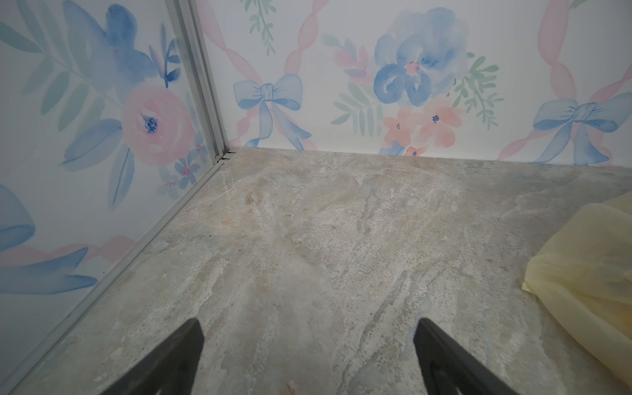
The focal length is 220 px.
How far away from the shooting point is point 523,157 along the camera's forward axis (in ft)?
1.44

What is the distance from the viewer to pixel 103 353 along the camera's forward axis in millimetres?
178

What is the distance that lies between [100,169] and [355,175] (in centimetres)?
35.6

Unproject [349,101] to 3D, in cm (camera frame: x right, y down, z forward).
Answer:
(7.5, -18.5, 43.1)

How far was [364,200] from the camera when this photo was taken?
327 millimetres

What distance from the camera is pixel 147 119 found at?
338mm

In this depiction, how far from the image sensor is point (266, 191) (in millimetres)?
348

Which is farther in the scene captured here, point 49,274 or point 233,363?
point 49,274

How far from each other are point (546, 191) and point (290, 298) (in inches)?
16.32

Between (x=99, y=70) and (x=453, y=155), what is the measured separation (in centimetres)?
58.3

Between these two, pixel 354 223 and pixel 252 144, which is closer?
pixel 354 223

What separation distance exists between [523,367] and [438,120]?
380 millimetres

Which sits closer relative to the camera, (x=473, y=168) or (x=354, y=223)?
(x=354, y=223)

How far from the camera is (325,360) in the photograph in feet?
0.56

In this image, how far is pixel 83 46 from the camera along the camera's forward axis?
0.25 metres

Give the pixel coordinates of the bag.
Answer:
[588,274]

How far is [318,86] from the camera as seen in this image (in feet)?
1.39

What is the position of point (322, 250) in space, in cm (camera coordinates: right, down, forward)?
(1.3, 5.2, 25.5)
